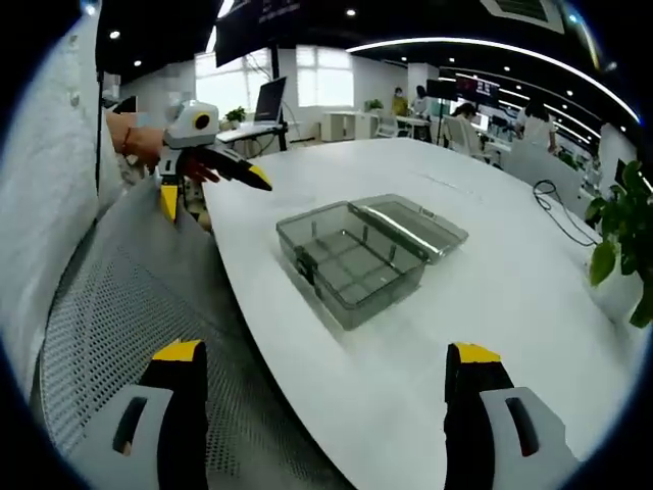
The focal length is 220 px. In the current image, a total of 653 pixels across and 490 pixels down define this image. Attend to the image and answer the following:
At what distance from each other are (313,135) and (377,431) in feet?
17.963

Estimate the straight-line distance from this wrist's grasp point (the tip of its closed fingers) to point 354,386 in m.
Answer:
0.067

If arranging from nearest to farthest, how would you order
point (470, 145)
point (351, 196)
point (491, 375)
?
1. point (491, 375)
2. point (351, 196)
3. point (470, 145)

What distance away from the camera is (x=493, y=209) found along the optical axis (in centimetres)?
41.2

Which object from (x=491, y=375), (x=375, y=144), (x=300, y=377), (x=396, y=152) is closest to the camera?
(x=491, y=375)

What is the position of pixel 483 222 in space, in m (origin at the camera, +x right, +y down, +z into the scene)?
(0.326, -0.058, 0.365)

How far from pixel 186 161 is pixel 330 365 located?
0.348 metres

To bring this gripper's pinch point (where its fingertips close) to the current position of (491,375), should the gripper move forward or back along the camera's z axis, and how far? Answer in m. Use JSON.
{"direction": "back", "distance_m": 0.067}

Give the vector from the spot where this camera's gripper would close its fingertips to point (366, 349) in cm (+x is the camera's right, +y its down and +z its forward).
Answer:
(3.3, 3.2, 6.0)

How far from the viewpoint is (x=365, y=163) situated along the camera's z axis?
2.119 ft

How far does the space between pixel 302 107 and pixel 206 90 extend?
226.6cm

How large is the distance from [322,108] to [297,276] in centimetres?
539.0

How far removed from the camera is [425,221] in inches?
12.55

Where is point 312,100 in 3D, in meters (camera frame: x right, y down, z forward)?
(-0.347, -3.512, 4.207)

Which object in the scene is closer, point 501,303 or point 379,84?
point 501,303

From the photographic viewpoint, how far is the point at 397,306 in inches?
8.80

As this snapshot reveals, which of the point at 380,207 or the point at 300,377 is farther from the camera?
the point at 380,207

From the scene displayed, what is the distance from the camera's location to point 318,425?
130 mm

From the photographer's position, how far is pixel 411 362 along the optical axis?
17.0 cm

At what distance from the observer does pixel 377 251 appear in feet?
0.964

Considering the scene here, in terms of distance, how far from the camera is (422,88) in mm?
3016

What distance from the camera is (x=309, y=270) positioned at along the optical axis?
0.723 feet

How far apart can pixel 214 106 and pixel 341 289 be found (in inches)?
11.78

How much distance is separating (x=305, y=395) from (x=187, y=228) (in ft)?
0.938

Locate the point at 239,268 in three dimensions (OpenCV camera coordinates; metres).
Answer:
(-0.121, 0.027, 0.278)

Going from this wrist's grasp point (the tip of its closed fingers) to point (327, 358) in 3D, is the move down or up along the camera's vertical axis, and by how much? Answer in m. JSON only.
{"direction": "down", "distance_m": 0.038}

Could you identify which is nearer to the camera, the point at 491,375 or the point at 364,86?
the point at 491,375
